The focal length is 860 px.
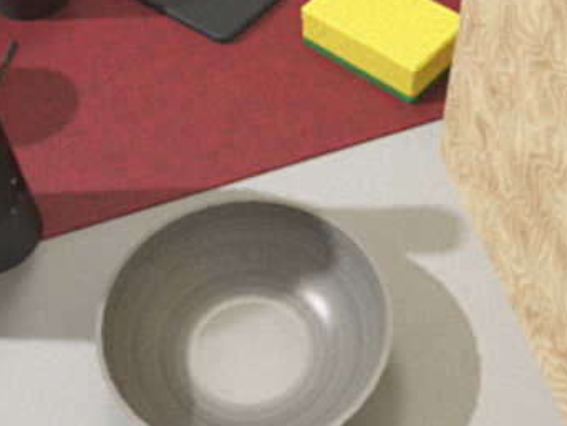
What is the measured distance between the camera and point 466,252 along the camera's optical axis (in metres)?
0.49

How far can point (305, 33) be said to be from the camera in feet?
1.93

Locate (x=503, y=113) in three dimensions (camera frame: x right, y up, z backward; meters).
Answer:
(0.109, 0.049, -0.422)

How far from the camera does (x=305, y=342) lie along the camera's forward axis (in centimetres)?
45.9

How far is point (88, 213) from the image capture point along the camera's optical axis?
0.52m

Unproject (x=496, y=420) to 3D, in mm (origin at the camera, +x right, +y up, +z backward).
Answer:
(107, -104, -434)

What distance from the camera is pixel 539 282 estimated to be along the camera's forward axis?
0.42 m

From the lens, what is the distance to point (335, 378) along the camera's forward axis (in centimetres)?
43.9

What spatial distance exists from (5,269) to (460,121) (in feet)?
0.90

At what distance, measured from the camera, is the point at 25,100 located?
0.58 metres

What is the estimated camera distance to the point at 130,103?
1.871ft

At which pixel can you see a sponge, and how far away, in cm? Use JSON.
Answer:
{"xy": [382, 32], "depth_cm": 55.4}
